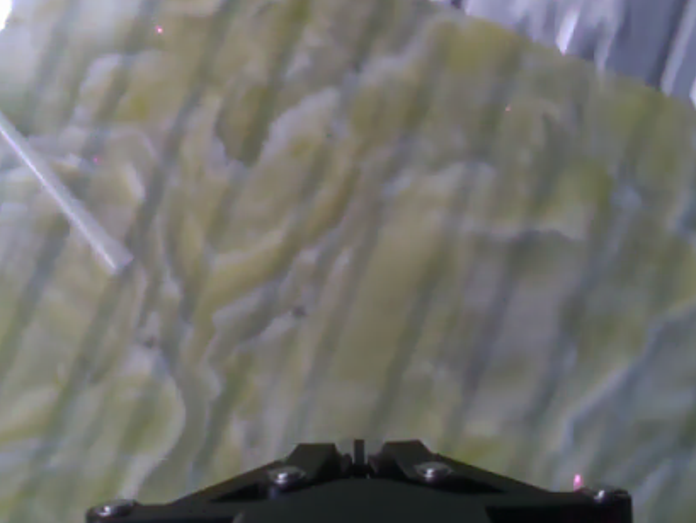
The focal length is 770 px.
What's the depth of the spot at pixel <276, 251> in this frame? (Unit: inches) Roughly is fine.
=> 17 inches.
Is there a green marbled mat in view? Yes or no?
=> Yes.
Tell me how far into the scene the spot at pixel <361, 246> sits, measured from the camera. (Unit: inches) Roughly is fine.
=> 17 inches.
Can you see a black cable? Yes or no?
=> No.
